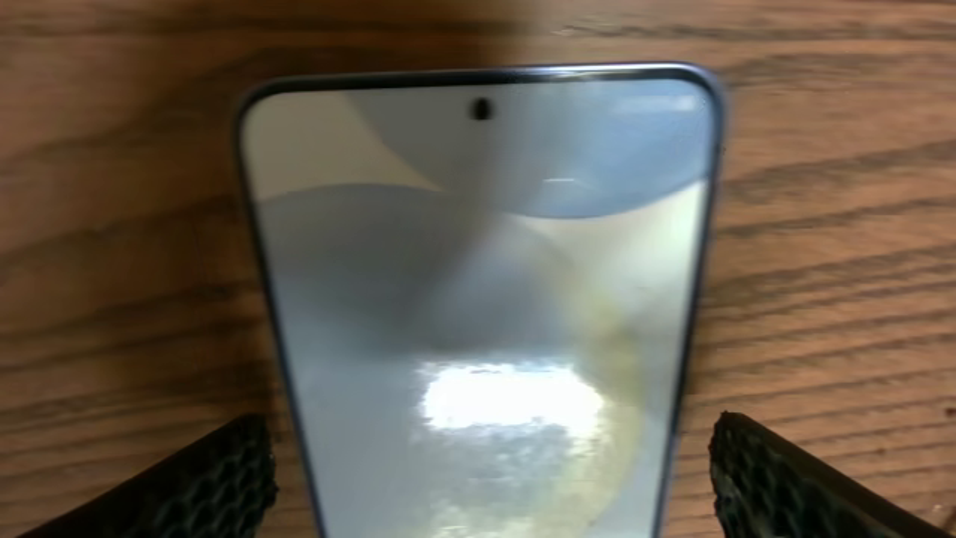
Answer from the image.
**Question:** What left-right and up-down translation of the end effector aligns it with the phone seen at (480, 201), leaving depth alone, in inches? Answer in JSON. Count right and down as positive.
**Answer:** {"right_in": 0.0, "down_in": -1.8}

